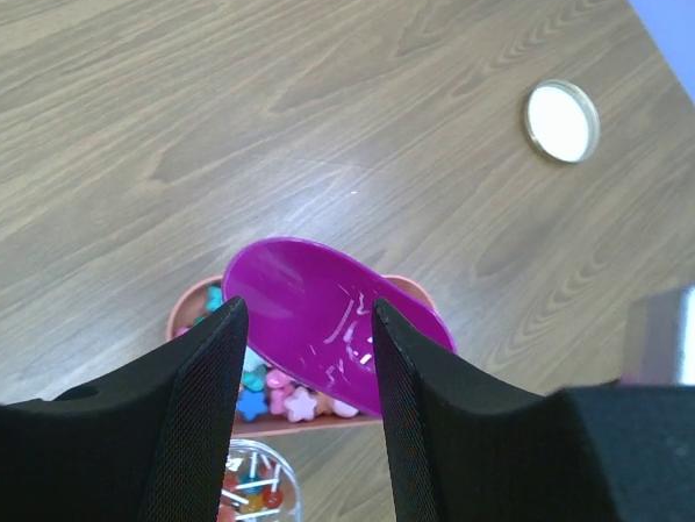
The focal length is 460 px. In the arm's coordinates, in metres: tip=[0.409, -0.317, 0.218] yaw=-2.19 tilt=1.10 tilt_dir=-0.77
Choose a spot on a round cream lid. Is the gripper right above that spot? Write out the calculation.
Round cream lid: at (561, 121)
Spot straight below the gripper: (239, 327)
Offset right in the image ~ 0.308 m
Offset up in the image ~ 0.204 m
Image right, in the arm's axes = (cos(yaw), sin(yaw)) = (cos(-2.19), sin(-2.19)) = (-0.580, -0.814)
Image up, in the arm's axes = (-sin(yaw), cos(yaw)) = (0.814, -0.580)
Move = offset right * image right + offset up * image up = 0.308 * (-0.580, -0.814) + 0.204 * (0.814, -0.580) = (-0.013, -0.369) m
New position = tip + move = (0.409, -0.317) + (-0.013, -0.369) = (0.396, -0.686) m
Distance to move = sqrt((-0.013)**2 + (-0.369)**2) = 0.369 m
Lined up (within 0.02 m)? 0.369 >= 0.02, so no
